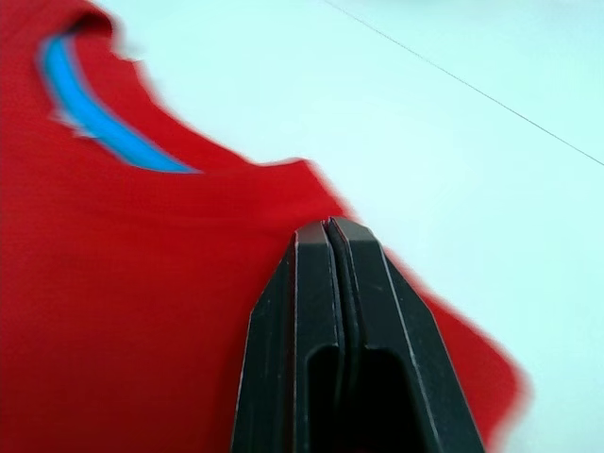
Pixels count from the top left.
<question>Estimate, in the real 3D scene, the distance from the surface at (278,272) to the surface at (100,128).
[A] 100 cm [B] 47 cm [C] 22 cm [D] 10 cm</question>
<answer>D</answer>
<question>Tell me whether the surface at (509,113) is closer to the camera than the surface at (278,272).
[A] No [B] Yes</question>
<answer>A</answer>
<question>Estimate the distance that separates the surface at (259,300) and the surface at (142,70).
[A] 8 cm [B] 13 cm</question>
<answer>B</answer>
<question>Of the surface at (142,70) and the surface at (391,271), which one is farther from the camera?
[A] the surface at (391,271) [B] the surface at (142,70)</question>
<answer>B</answer>
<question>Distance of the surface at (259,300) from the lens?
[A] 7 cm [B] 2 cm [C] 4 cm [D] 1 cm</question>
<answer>A</answer>
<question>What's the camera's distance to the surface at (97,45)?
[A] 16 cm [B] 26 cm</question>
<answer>A</answer>
